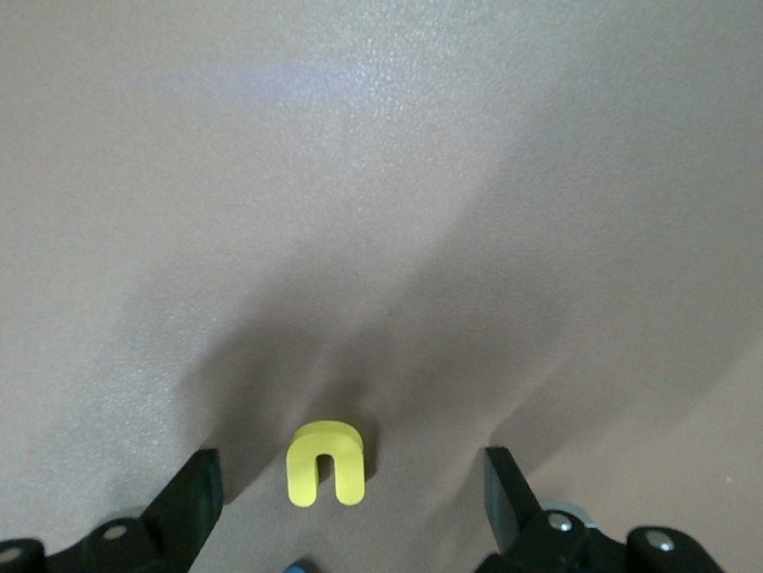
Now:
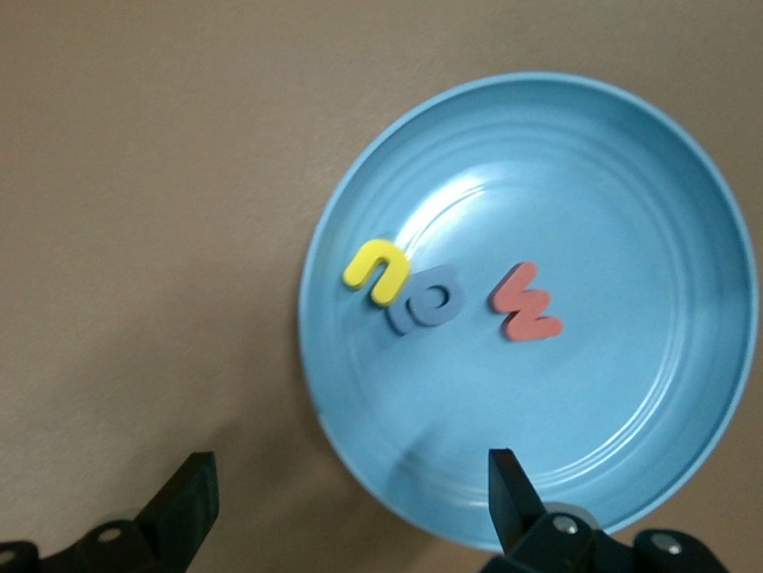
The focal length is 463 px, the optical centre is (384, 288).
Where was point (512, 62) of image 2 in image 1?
out of view
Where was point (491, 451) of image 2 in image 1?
on the gripper
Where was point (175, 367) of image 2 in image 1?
out of view
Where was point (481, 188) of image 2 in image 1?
out of view
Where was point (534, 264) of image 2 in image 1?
out of view
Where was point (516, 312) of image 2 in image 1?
out of view
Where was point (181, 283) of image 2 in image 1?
out of view
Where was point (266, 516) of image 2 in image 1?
out of view
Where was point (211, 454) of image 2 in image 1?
on the gripper
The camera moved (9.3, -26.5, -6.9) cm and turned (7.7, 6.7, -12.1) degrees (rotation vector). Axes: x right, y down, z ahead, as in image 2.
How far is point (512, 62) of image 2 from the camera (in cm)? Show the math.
Match in image 1: out of view, so can't triangulate
Estimated depth ≈ 20.6 cm
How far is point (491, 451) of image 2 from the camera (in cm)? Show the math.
Match in image 1: it moves with the camera, so can't triangulate
Estimated depth ≈ 14.4 cm
